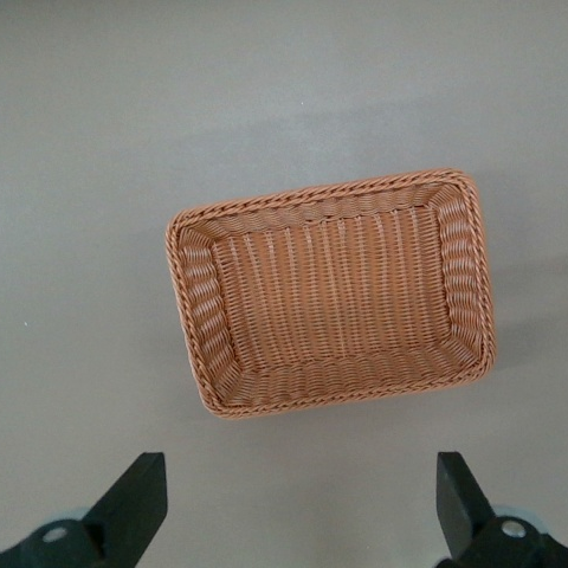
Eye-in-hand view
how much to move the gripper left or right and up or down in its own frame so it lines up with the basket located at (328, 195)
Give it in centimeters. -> 0.6 right, 13.2 up
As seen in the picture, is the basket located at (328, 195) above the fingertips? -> yes
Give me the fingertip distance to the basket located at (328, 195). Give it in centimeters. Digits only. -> 35.7
